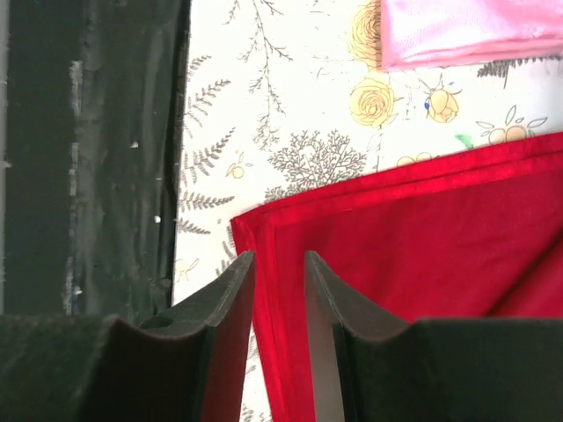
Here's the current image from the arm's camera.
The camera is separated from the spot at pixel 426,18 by 0.176 m.
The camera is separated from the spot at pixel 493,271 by 0.199 m.
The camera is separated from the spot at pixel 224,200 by 0.220 m.
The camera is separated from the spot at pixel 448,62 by 0.190 m.
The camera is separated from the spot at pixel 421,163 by 0.199 m.
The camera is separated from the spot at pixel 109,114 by 0.226 m.
